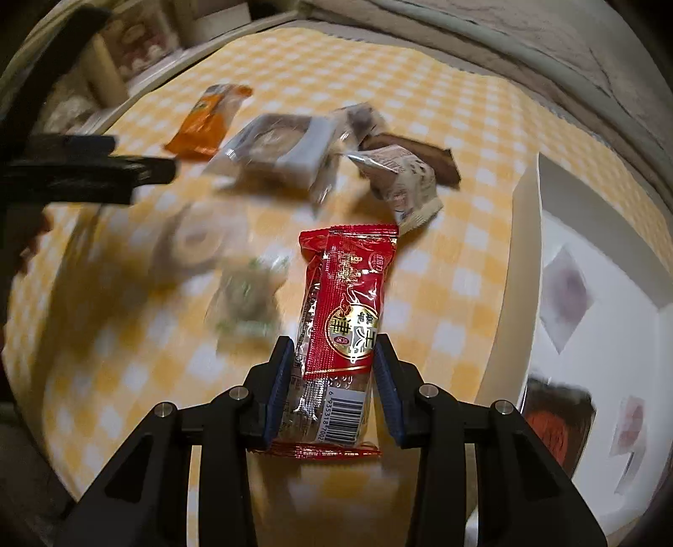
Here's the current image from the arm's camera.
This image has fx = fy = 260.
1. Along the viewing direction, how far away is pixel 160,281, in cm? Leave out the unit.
15.0
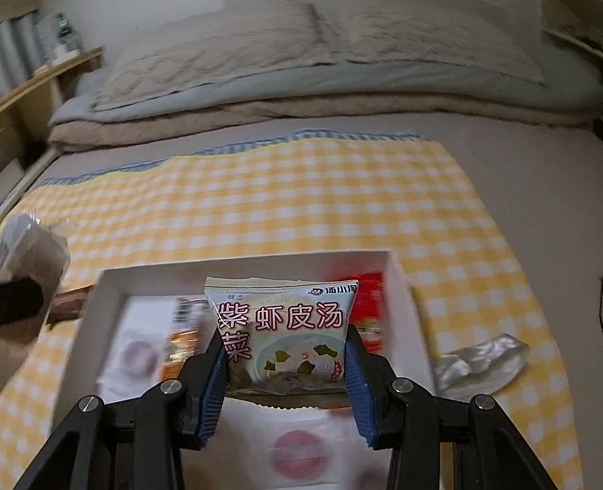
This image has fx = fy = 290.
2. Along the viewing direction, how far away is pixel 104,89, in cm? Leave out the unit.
62.0
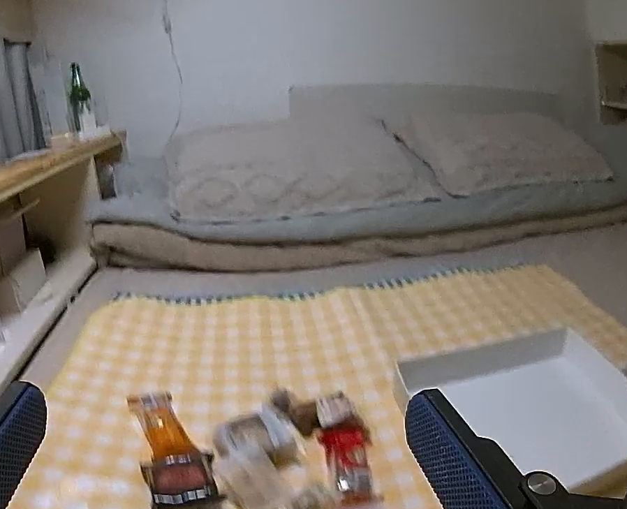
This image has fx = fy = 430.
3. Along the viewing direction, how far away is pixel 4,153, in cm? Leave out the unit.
97.2
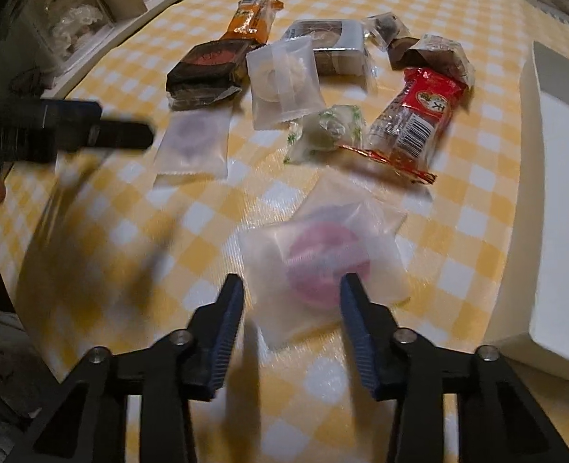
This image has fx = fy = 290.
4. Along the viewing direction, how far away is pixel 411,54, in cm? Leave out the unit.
19.9
